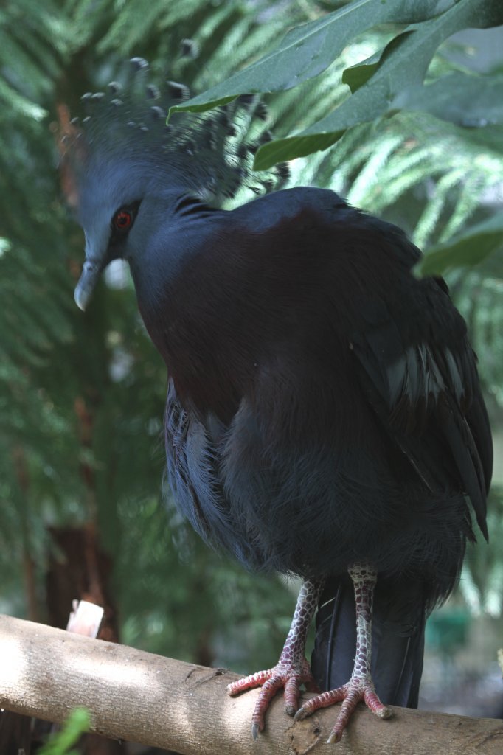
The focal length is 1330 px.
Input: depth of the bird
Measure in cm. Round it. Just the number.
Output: 99
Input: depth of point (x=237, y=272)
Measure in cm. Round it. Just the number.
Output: 99
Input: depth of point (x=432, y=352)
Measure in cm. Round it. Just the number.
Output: 106
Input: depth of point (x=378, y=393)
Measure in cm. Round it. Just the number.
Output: 103
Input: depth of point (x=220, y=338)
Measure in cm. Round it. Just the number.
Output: 100
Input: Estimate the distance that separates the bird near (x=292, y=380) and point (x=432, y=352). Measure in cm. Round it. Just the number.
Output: 13
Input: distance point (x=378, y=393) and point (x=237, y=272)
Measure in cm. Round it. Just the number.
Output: 15
